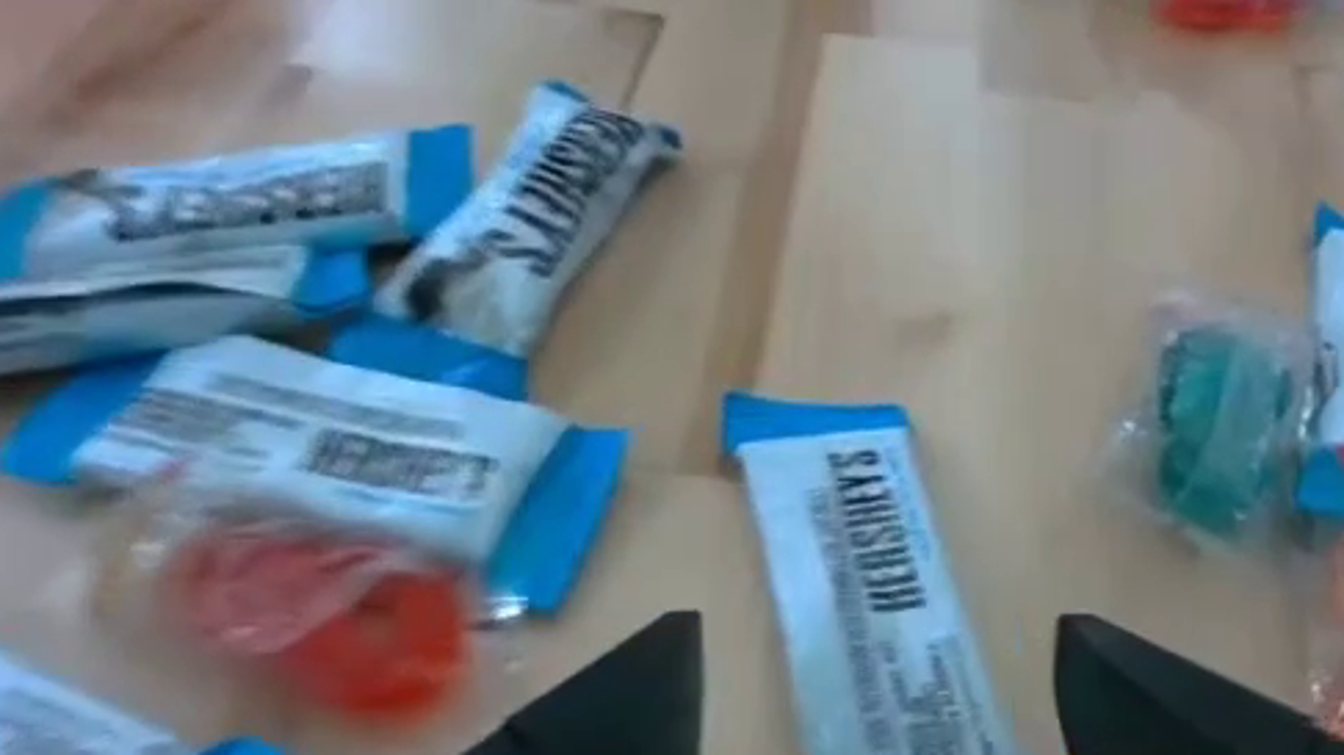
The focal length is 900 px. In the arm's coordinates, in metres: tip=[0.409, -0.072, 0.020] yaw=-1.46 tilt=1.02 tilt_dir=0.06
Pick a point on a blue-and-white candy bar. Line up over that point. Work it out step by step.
Blue-and-white candy bar: at (891, 681)
Spot straight below the gripper: (864, 712)
Offset right in the picture ≈ 0.005 m
Offset up in the picture ≈ 0.005 m
Picture right, in the arm's axes = (cos(yaw), sin(yaw)) = (cos(-1.46), sin(-1.46)) = (0.111, -0.994)
Picture up, in the arm's axes = (-sin(yaw), cos(yaw)) = (0.994, 0.111)
Move = offset right × picture right + offset up × picture up = 0.005 × (0.111, -0.994) + 0.005 × (0.994, 0.111) = (0.006, -0.004) m
Target = tip + move = (0.409, -0.072) + (0.006, -0.004) = (0.415, -0.076) m
Distance to move = √(0.006² + (-0.004)²) = 0.007 m
Lined up before the move (within 0.02 m)? 0.007 < 0.02, so yes
